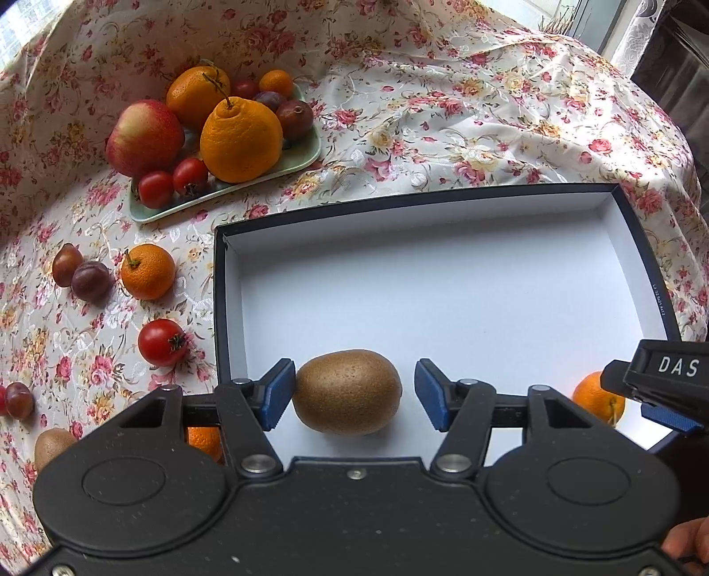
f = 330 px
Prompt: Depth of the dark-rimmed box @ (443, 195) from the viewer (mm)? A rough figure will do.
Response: 206 mm

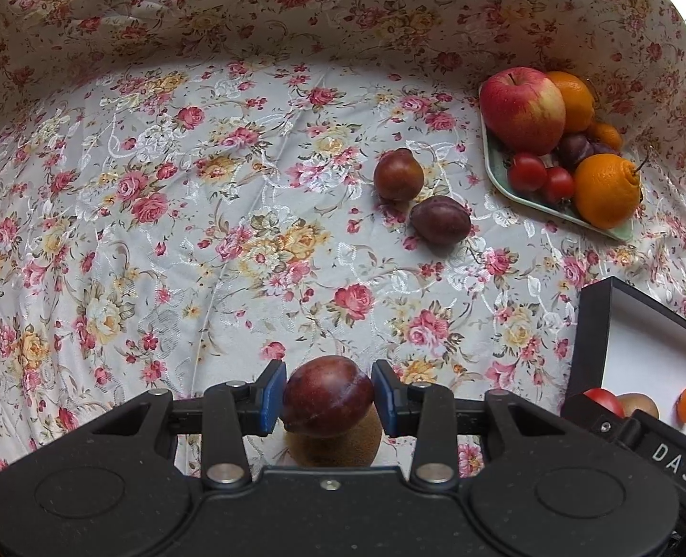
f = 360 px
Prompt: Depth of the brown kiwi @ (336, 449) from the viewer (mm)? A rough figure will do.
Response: 166 mm

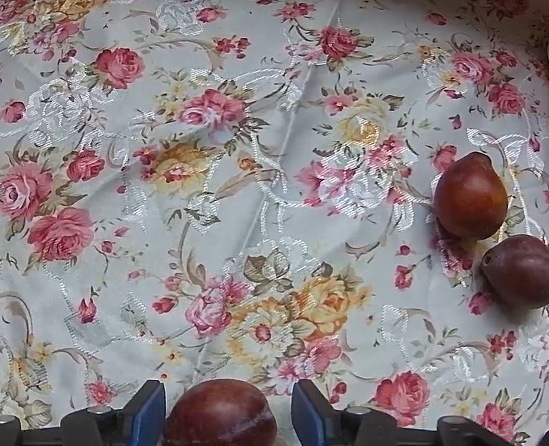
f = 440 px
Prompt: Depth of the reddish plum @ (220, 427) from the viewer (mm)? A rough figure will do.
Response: 137 mm

